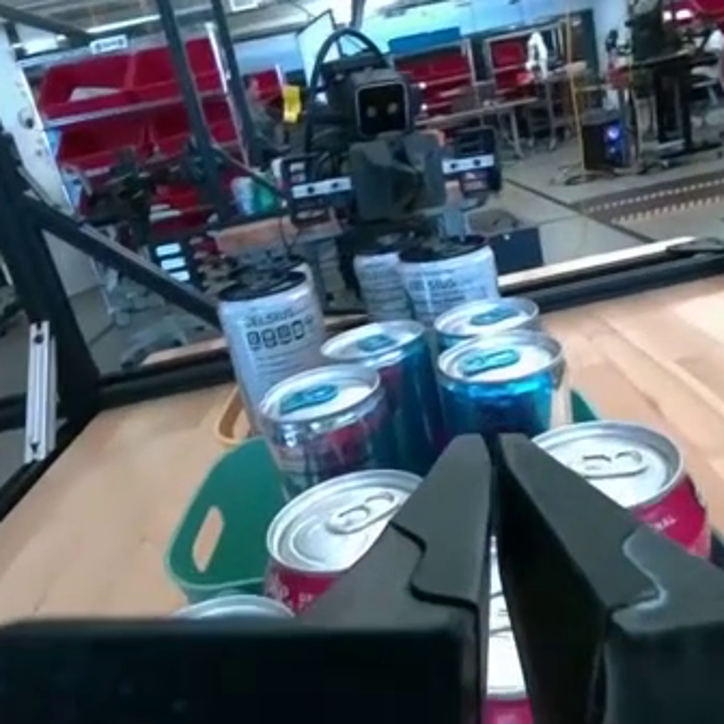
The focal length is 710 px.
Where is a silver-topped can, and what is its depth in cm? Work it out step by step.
Position in the image: (326, 412)
Endpoints: (268, 443), (386, 406)
Span in pixels = sqrt((386 - 268)^2 + (443 - 406)^2) = 124 px
Real span: about 4.9 cm
Depth = focal length * real span / span in pixels = 710 * 4.9 / 124 = 28.1 cm
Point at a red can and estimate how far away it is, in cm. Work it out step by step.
Position in the image: (326, 528)
Endpoints: (265, 589), (384, 471)
Span in pixels = sqrt((384 - 265)^2 + (589 - 471)^2) = 168 px
Real span: about 5.3 cm
Depth = focal length * real span / span in pixels = 710 * 5.3 / 168 = 22.4 cm
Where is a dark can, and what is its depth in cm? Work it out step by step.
Position in the image: (503, 371)
Endpoints: (441, 396), (565, 375)
Span in pixels = sqrt((565 - 441)^2 + (396 - 375)^2) = 126 px
Real span: about 4.9 cm
Depth = focal length * real span / span in pixels = 710 * 4.9 / 126 = 27.6 cm
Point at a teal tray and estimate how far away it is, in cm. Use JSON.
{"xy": [248, 477], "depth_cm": 38.7}
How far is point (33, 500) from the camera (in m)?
0.581
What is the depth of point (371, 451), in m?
0.282
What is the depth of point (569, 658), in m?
0.076
